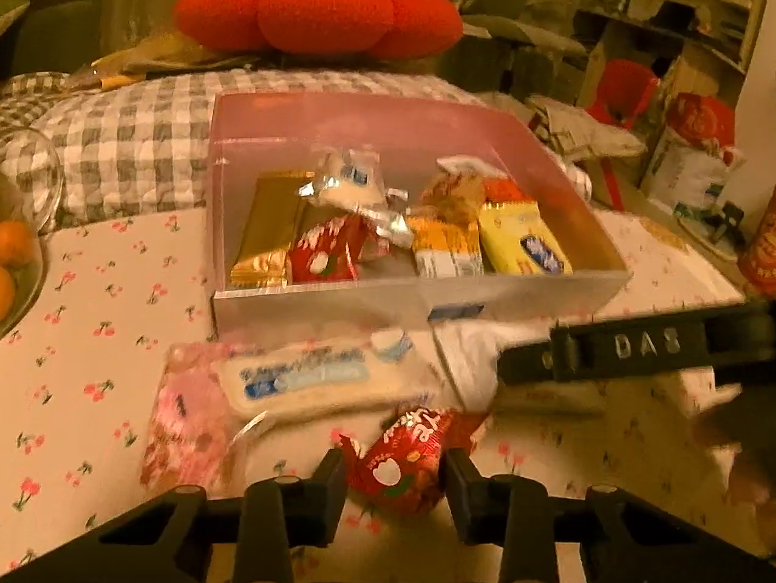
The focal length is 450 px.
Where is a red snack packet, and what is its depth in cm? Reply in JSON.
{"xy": [397, 473], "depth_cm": 14.8}
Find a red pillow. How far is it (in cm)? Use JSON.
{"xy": [427, 25], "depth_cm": 41.3}
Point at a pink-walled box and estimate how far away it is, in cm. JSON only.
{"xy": [262, 132], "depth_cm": 31.0}
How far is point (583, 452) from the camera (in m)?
0.206
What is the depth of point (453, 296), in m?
0.231
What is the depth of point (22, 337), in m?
0.204
